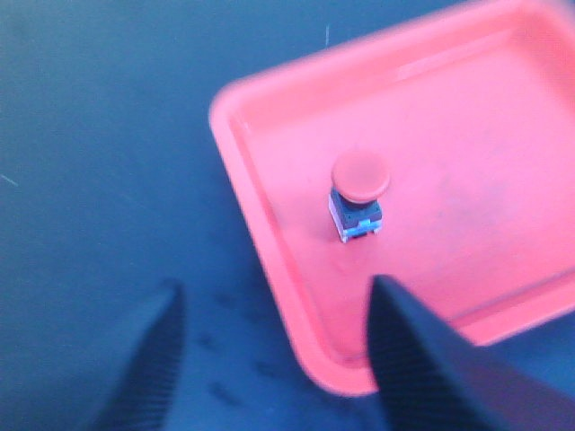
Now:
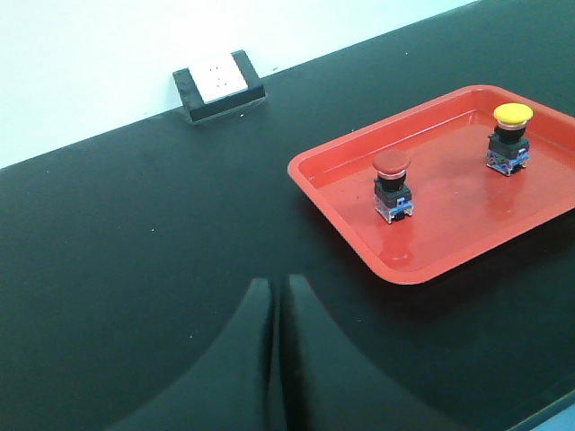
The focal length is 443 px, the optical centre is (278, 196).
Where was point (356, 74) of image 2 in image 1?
out of view
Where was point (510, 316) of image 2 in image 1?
out of view
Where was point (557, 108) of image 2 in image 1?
out of view
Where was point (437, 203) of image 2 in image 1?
[417, 216]
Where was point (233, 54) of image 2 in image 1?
out of view
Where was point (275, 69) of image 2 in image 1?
out of view
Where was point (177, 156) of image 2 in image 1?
[69, 43]
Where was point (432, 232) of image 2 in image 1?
[399, 269]
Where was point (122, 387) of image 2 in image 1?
out of view
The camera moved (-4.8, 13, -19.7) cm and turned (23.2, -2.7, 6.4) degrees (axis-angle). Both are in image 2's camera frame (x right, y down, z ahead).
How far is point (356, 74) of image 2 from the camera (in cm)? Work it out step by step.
Same point in image 1: out of view, so can't triangulate
Depth by eye ≈ 83.2 cm
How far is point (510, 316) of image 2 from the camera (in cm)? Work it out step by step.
Same point in image 1: out of view, so can't triangulate
Depth by eye ≈ 38.6 cm
